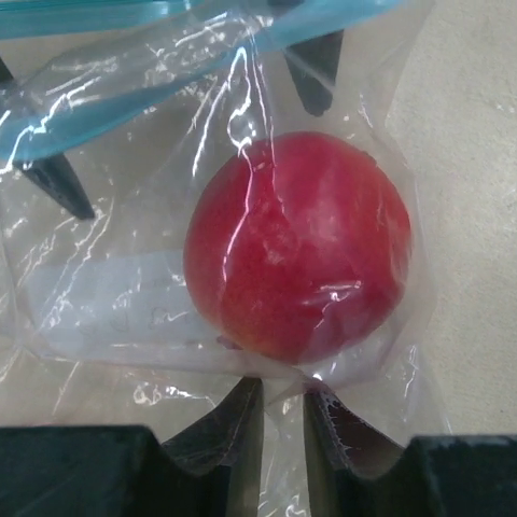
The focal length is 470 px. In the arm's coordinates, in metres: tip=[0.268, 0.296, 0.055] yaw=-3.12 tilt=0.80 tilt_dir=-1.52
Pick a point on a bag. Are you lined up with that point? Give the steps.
Bag: pixel (39, 317)
Where the gripper would land if it went straight down: (287, 360)
Gap right in the picture ≈ -0.104 m
Gap up in the picture ≈ 0.017 m
Picture right, in the arm's axes = (cos(yaw), sin(yaw)) = (cos(-3.12), sin(-3.12)) = (-1.000, -0.022)
Picture up, in the arm's axes = (-sin(yaw), cos(yaw)) = (0.022, -1.000)
Move = gap right * picture right + gap up * picture up = -0.104 * (-1.000, -0.022) + 0.017 * (0.022, -1.000) = (0.104, -0.015) m
Goal = tip + move = (0.268, 0.296) + (0.104, -0.015) = (0.372, 0.281) m
Length of the move = sqrt(0.104^2 + (-0.015)^2) = 0.105 m
Lined up (within 0.02 m)? 0.105 >= 0.02, so no
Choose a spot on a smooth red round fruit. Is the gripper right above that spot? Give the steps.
Smooth red round fruit: pixel (299, 242)
Where the gripper would land if it went straight down: (287, 360)
Gap right in the picture ≈ 0.006 m
Gap up in the picture ≈ 0.038 m
Picture right, in the arm's axes = (cos(yaw), sin(yaw)) = (cos(-3.12), sin(-3.12)) = (-1.000, -0.022)
Picture up, in the arm's axes = (-sin(yaw), cos(yaw)) = (0.022, -1.000)
Move = gap right * picture right + gap up * picture up = 0.006 * (-1.000, -0.022) + 0.038 * (0.022, -1.000) = (-0.005, -0.038) m
Goal = tip + move = (0.268, 0.296) + (-0.005, -0.038) = (0.263, 0.258) m
Length of the move = sqrt((-0.005)^2 + (-0.038)^2) = 0.038 m
Lined up (within 0.02 m)? 0.038 >= 0.02, so no
